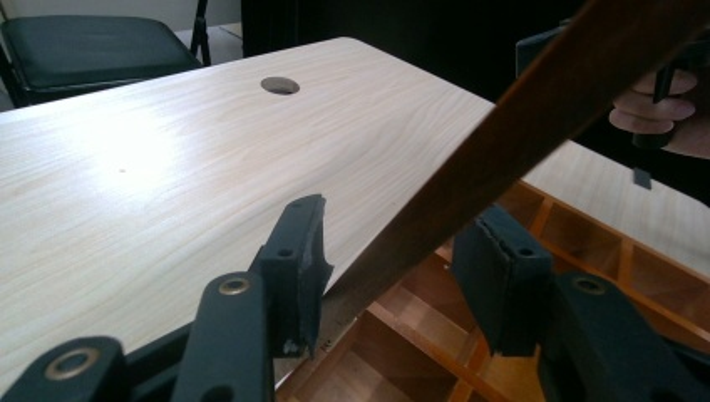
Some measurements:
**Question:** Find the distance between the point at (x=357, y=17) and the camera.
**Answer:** 1.327 m

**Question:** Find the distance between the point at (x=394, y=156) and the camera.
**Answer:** 0.403 m

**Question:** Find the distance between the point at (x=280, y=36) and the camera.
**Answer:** 1.497 m

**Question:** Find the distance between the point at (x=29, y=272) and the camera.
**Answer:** 0.226 m

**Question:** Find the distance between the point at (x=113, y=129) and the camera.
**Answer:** 0.341 m

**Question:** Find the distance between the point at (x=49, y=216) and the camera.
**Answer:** 0.258 m

